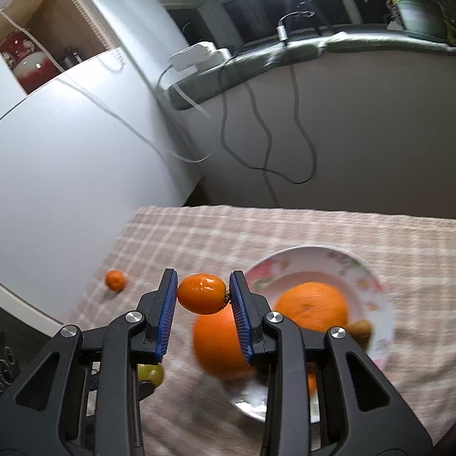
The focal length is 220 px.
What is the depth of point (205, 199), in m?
0.81
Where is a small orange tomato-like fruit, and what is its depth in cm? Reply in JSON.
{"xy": [202, 293], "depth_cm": 11.9}
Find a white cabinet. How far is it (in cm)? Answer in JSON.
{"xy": [42, 168], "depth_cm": 34.7}
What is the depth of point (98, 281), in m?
0.40
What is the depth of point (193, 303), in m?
0.12
